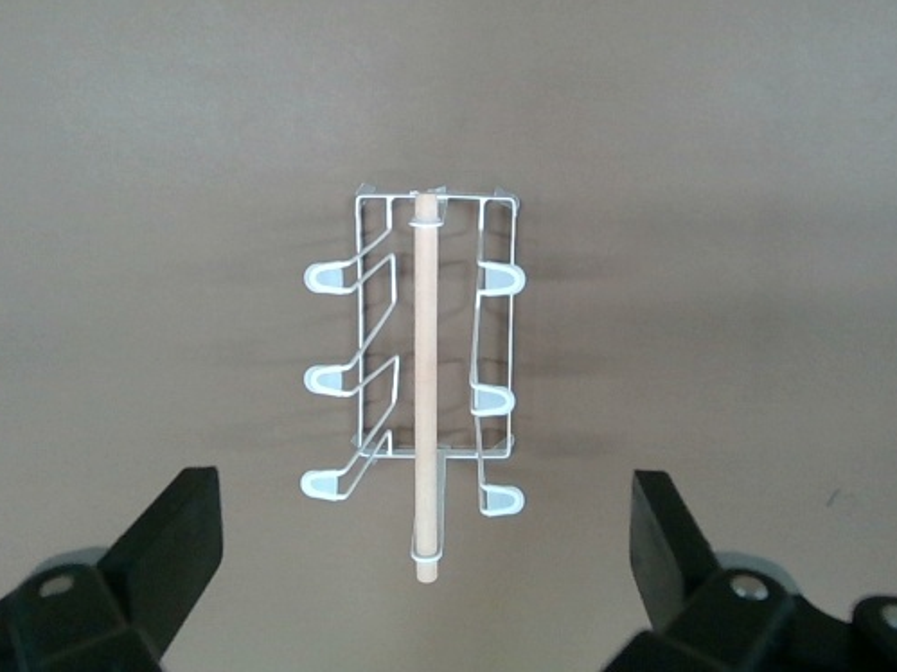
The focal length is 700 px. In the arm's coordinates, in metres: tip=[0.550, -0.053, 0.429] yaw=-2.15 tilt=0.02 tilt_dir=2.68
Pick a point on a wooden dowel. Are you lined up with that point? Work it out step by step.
Wooden dowel: at (425, 272)
Going straight down, the gripper lands at: (456, 268)
Error right in the picture ≈ -0.016 m
Error up in the picture ≈ 0.022 m
Picture right, in the arm's axes = (cos(yaw), sin(yaw)) = (cos(-2.15), sin(-2.15)) = (-0.547, -0.837)
Picture up, in the arm's axes = (-sin(yaw), cos(yaw)) = (0.837, -0.547)
Move = error right · picture right + error up · picture up = -0.016 · (-0.547, -0.837) + 0.022 · (0.837, -0.547) = (0.027, 0.001) m
Target = tip + move = (0.550, -0.053) + (0.027, 0.001) = (0.577, -0.052) m
Distance to move = √(0.027² + 0.001²) = 0.027 m
Lined up (within 0.02 m)? 0.027 ≥ 0.02, so no
